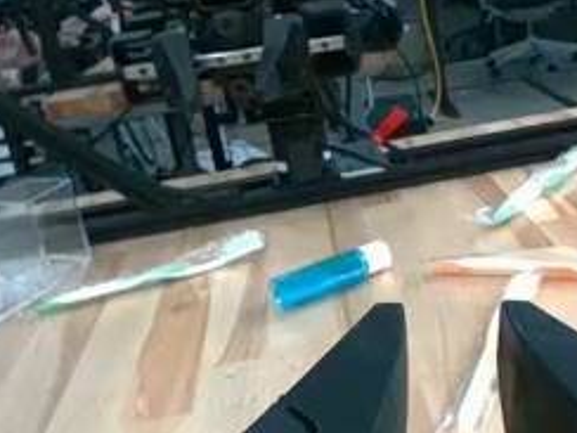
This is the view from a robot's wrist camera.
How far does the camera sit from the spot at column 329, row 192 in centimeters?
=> 76.1 cm
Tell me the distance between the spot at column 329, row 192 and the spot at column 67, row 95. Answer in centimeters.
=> 120.7 cm
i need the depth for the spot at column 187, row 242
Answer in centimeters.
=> 73.2 cm
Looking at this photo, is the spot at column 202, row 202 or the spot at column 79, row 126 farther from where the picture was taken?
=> the spot at column 79, row 126
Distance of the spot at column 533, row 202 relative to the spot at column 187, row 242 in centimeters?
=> 31.5 cm
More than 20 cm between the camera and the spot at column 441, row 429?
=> yep
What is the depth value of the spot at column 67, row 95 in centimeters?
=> 181.7 cm
